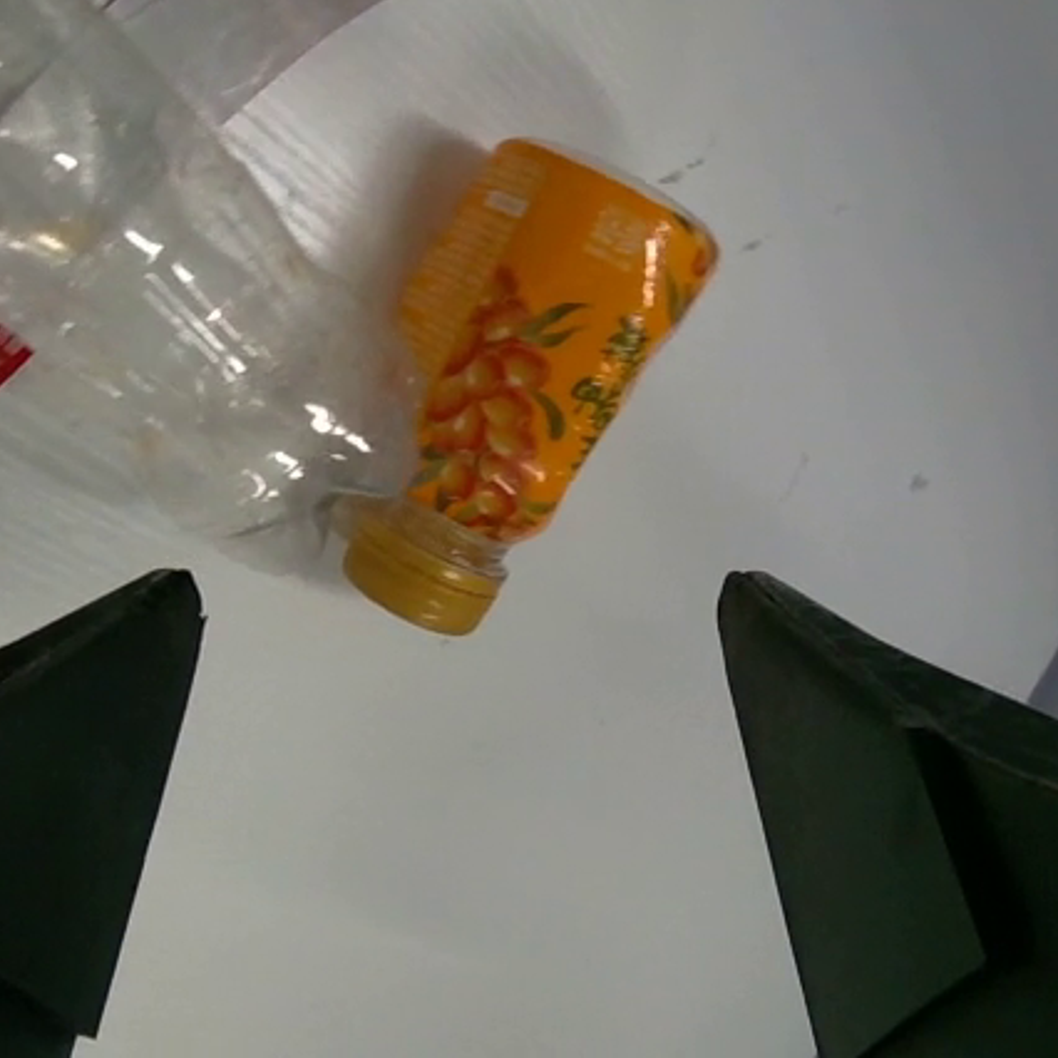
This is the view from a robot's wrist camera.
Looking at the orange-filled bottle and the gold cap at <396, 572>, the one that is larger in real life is the orange-filled bottle.
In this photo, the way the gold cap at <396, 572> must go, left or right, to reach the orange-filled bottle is right.
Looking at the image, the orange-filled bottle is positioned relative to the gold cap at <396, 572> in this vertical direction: up.
